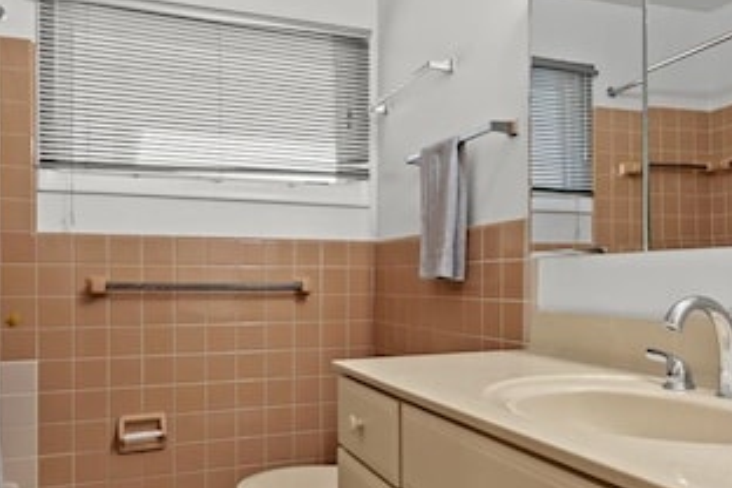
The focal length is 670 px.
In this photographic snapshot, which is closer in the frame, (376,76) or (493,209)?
(493,209)

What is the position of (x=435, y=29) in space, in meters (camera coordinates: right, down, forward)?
(0.24, -0.72, 2.28)

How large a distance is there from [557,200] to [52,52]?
5.98ft

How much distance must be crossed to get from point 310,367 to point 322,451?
13.5 inches

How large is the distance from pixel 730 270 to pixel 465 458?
2.03 ft

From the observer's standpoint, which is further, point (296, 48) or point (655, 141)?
point (296, 48)

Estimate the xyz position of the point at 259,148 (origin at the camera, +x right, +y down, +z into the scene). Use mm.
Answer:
(-397, -358, 2640)

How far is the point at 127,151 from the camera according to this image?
250 cm

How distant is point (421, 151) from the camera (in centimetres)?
230

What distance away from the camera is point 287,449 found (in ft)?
8.56

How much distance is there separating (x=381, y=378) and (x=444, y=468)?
0.29 metres

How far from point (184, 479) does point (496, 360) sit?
148 centimetres

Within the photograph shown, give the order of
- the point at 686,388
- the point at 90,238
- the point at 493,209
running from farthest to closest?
the point at 90,238
the point at 493,209
the point at 686,388

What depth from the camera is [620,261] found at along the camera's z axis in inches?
56.9

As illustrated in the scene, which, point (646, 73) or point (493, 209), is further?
point (493, 209)

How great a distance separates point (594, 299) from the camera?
1.51 metres

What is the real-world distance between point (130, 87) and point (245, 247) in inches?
27.3

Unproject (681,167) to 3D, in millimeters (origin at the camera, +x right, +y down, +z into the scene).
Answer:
(646, -154, 1319)

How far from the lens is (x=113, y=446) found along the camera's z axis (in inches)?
95.5

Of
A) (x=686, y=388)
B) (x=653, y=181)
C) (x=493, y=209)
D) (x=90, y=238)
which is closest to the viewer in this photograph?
(x=686, y=388)

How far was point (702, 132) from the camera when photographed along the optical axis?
4.17 ft

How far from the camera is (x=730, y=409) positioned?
0.94 meters

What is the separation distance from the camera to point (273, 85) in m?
2.67
